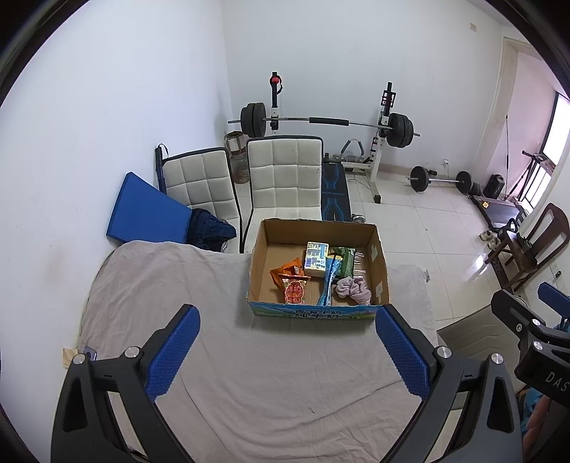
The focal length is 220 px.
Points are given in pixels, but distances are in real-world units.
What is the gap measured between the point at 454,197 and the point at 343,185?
1660 mm

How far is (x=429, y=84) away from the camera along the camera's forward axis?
1413 millimetres

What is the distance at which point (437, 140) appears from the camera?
188.8cm

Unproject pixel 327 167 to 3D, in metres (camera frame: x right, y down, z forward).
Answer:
(0.406, -0.754, 2.072)

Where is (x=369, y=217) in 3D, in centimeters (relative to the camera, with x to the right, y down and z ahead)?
(74.8, -23.0, 189.9)

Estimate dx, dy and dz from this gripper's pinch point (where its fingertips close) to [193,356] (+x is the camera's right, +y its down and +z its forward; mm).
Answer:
(-270, 293, 402)

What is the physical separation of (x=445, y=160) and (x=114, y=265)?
322.6cm

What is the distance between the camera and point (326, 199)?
1745 millimetres

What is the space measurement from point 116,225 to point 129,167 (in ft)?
0.94

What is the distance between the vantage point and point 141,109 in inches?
30.06

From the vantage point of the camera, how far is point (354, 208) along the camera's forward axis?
1.98 metres

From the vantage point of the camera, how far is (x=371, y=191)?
2.15m

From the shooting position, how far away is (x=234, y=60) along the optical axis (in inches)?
59.55

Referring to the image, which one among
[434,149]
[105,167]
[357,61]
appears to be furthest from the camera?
[434,149]

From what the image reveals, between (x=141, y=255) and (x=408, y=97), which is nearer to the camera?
(x=141, y=255)

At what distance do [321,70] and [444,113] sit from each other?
4.606 ft

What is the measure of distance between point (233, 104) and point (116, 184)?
166.2 centimetres

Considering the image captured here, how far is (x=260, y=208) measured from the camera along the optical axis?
1432 mm

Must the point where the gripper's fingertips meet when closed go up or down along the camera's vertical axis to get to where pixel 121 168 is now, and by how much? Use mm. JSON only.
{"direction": "up", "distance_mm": 373}

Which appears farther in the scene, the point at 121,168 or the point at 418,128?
the point at 418,128

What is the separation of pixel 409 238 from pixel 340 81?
159.5 cm

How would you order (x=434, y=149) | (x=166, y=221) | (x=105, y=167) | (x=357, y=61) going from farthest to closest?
(x=434, y=149) → (x=357, y=61) → (x=166, y=221) → (x=105, y=167)

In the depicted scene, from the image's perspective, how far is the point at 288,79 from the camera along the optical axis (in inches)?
65.21

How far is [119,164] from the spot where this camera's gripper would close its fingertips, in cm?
103.3

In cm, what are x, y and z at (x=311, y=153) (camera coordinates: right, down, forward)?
(13.6, -50.6, 117.0)

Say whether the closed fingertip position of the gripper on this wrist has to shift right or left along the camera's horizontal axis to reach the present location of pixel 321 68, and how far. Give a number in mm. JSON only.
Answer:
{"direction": "right", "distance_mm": 320}

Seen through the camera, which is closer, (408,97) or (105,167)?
(105,167)
